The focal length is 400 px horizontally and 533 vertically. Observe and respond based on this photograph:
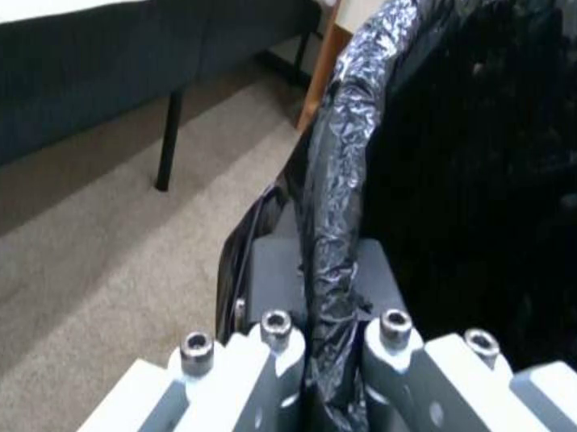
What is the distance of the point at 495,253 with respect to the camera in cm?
21.4

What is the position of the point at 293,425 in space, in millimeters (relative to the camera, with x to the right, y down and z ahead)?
(1, 37, 92)

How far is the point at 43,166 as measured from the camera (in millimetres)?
687

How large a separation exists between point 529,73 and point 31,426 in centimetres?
50.5

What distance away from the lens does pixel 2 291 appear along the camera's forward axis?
1.638 feet

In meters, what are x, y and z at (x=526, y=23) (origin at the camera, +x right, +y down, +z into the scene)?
(0.094, -0.057, 0.160)

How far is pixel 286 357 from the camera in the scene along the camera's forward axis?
89mm

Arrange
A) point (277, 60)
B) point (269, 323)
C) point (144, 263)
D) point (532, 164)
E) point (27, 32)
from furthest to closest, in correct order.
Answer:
point (277, 60), point (144, 263), point (27, 32), point (532, 164), point (269, 323)

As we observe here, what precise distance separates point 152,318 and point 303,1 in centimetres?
90.0

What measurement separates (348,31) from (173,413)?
1206mm

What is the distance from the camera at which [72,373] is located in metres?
0.469

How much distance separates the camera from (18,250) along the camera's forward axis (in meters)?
0.552

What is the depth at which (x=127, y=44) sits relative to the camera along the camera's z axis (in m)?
0.481

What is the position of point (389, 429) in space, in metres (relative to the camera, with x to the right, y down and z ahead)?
(0.023, 0.036, 0.088)

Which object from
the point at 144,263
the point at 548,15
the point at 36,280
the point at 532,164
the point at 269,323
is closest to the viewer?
the point at 269,323

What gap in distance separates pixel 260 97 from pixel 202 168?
53.1 centimetres

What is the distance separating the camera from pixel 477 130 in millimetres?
187

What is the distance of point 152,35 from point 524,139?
0.473m

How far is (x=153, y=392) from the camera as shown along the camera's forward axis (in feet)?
0.246

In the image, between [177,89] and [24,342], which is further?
[177,89]

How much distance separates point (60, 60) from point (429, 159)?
37.1 centimetres

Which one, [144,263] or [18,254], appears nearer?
[18,254]

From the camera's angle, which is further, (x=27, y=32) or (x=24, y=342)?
(x=24, y=342)
